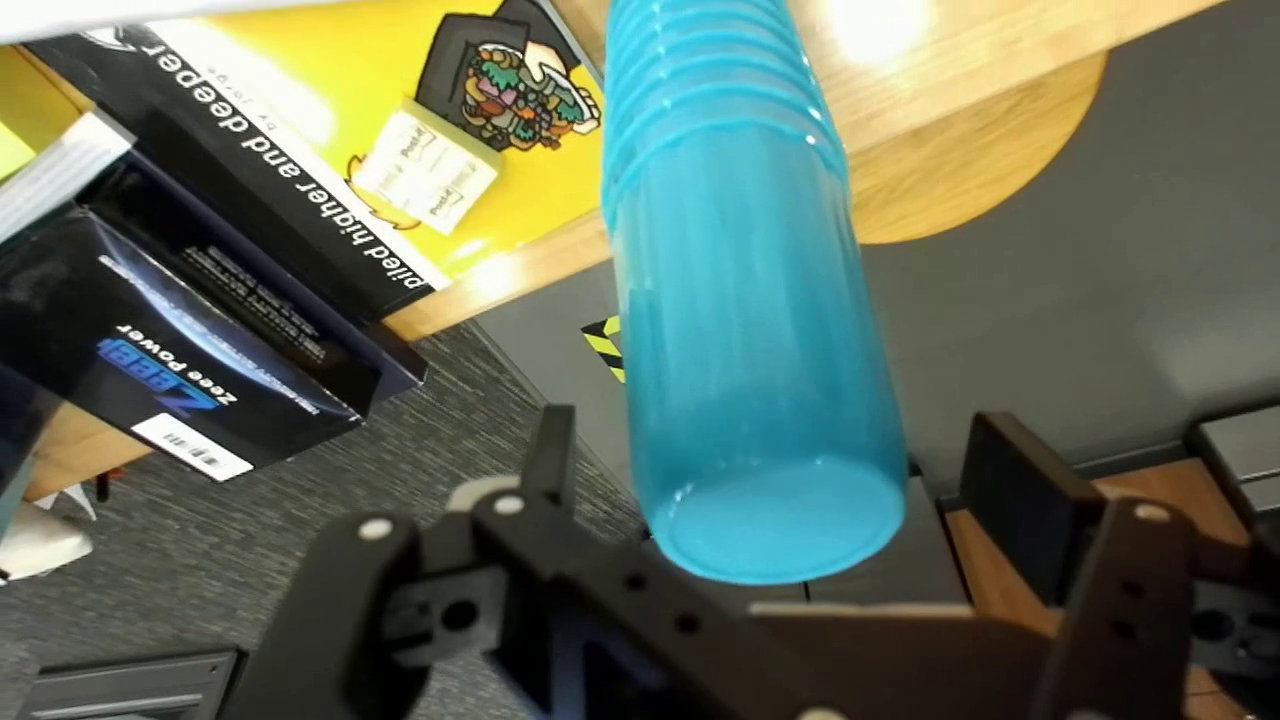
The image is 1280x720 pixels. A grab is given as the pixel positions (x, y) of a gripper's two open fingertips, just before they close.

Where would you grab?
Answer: [[354, 123], [495, 206]]

